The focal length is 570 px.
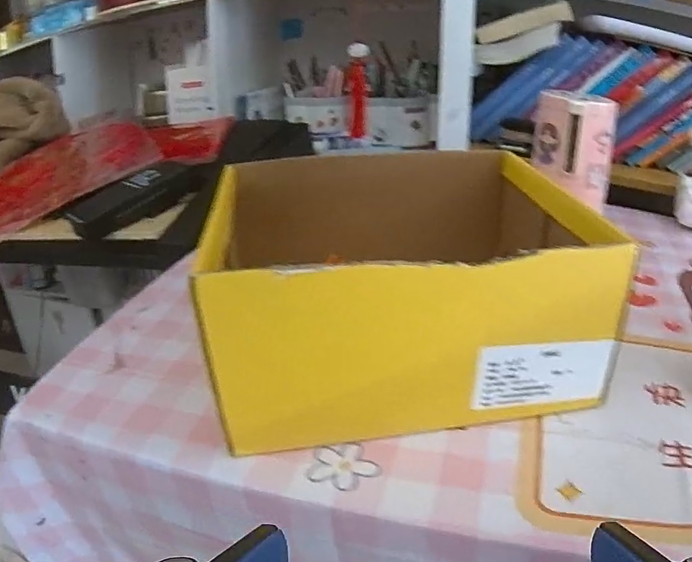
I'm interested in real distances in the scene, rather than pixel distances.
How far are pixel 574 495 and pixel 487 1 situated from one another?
78.1 centimetres

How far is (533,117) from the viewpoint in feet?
2.566

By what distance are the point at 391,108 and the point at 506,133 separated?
0.754 feet

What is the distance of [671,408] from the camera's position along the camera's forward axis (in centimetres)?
32.6

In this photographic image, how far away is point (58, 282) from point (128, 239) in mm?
726

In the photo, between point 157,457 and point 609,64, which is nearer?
point 157,457

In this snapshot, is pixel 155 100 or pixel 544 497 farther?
pixel 155 100

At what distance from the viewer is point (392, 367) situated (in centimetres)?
29.7

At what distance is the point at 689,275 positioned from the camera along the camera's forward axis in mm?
513

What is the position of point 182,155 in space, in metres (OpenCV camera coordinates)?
(-0.235, -0.184, 0.775)

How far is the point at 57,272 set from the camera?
3.974 feet

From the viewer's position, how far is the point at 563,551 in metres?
0.237

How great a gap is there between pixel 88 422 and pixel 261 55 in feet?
2.750

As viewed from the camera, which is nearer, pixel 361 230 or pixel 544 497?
pixel 544 497

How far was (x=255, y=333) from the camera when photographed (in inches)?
10.95

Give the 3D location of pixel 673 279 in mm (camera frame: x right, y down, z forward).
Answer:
(326, -14, 505)

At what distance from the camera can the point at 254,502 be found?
295 millimetres
